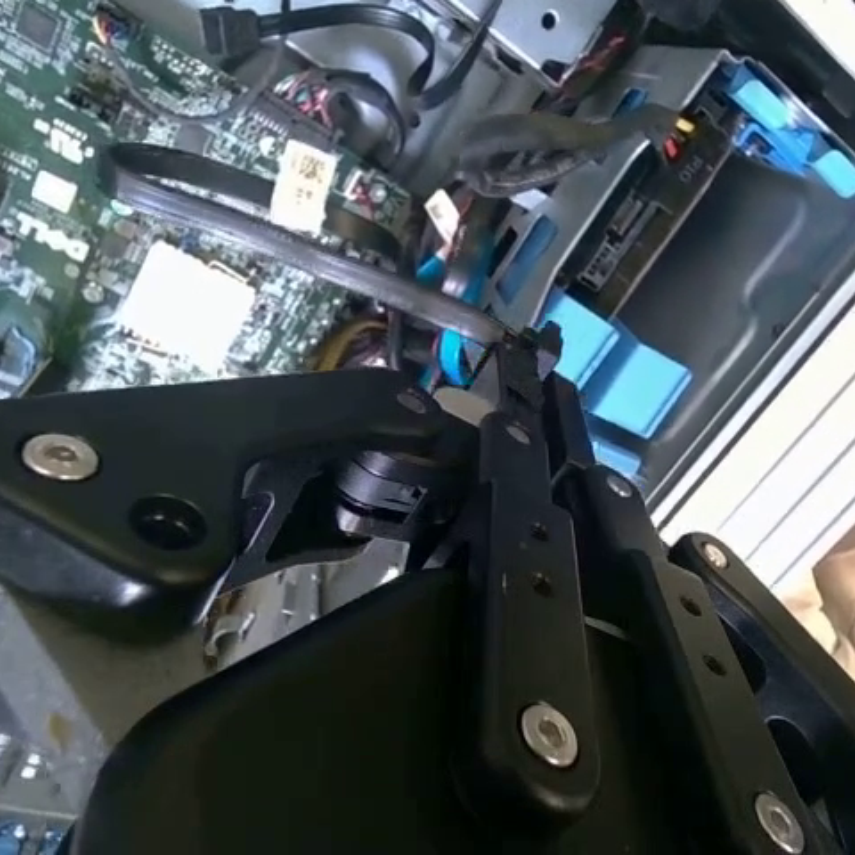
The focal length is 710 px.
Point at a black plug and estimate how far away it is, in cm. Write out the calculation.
Location: (230, 31)
Opposite edges: (202, 32), (259, 32)
Apparent size = 259 − 202 = 57 px
Physical size ≈ 1.9 cm
Distance from the camera = focal length × physical size ÷ apparent size = 710 × 1.9 ÷ 57 = 23.7 cm
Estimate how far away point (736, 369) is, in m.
0.228
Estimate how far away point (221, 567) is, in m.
0.068
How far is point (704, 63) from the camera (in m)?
0.179
